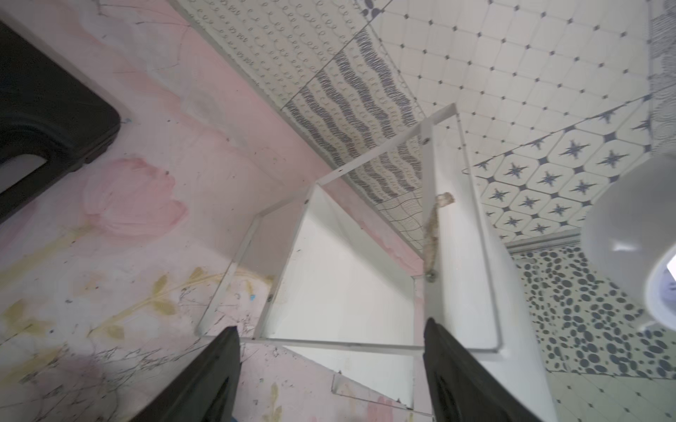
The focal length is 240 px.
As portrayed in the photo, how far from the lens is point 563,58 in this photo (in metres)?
0.419

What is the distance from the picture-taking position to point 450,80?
0.479 m

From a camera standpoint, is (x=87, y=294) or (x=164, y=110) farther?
(x=164, y=110)

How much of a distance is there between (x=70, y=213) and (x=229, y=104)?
0.983 ft

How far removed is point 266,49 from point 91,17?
26.9 centimetres

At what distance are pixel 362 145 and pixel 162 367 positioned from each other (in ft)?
1.839

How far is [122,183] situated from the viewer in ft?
1.024

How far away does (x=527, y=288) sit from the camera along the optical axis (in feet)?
2.428

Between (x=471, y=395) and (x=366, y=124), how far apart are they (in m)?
0.575

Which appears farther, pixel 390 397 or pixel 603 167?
pixel 603 167

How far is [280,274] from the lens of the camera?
0.260 m

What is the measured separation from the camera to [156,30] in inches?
16.12

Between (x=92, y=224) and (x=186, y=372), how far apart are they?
0.320 metres

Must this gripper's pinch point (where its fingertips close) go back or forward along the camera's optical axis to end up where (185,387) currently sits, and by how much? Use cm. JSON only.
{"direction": "back", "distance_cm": 3.0}

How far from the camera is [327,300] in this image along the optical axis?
0.295 metres

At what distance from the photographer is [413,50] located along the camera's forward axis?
454 millimetres

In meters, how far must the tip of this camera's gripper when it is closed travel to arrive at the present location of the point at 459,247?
0.100

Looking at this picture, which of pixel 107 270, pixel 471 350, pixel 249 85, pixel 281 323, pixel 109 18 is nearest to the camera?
pixel 471 350

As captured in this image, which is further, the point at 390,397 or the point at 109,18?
the point at 109,18

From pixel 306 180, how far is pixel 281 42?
0.275 metres

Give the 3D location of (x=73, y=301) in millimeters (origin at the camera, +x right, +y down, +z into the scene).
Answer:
(-276, 96, 251)

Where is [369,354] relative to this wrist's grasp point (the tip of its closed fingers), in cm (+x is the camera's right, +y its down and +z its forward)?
(4.9, 13.9, 22.5)

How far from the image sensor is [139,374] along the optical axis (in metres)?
0.271

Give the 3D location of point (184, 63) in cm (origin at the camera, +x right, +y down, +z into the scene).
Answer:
(-26.9, -24.1, 43.0)

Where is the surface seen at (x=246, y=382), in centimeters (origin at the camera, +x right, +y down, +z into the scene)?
(-12.8, 24.4, 34.9)

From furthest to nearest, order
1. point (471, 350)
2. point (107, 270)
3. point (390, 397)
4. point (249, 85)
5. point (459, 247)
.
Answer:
point (249, 85)
point (390, 397)
point (107, 270)
point (459, 247)
point (471, 350)

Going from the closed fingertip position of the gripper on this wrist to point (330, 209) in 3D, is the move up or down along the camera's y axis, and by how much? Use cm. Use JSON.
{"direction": "up", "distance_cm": 4.4}
